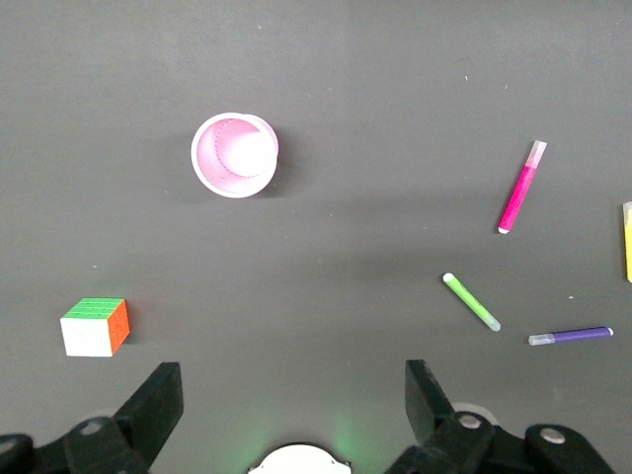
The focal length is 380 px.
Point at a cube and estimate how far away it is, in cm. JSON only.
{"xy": [95, 328], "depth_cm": 51.6}
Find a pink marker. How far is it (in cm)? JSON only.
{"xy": [520, 190], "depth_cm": 52.7}
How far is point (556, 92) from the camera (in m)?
0.495
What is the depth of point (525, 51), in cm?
47.7
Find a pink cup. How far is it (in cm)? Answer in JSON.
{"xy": [235, 145], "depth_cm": 50.0}
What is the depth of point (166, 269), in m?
0.555
